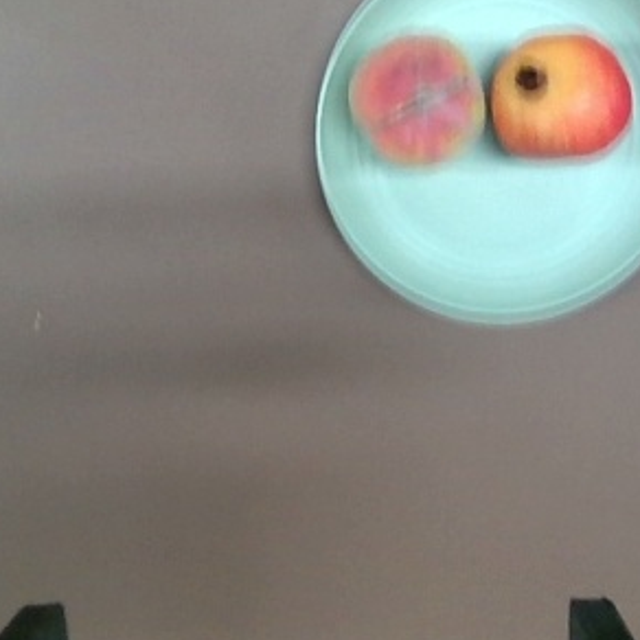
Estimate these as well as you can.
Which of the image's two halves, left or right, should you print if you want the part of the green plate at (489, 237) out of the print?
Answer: Left
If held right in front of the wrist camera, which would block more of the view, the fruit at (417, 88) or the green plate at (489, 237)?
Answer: The green plate
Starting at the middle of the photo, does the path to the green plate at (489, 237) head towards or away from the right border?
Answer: Towards
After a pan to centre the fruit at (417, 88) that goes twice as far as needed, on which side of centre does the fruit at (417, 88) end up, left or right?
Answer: Left
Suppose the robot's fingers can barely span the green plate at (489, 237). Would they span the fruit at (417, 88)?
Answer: Yes
